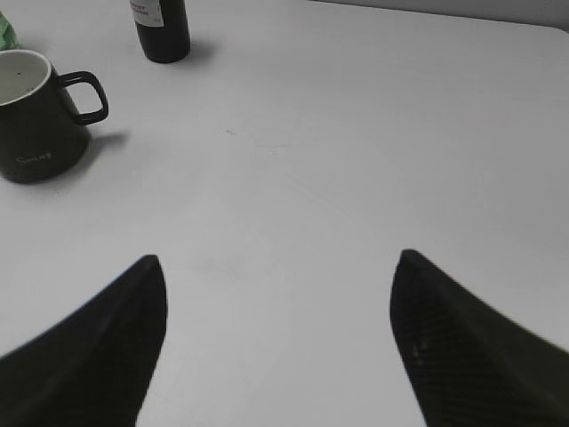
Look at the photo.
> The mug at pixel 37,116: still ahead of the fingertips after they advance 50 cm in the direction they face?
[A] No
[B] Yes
A
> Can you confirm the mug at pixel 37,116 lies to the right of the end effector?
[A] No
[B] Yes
A
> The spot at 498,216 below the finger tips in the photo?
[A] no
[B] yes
A
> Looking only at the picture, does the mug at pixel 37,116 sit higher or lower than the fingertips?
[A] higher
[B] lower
A
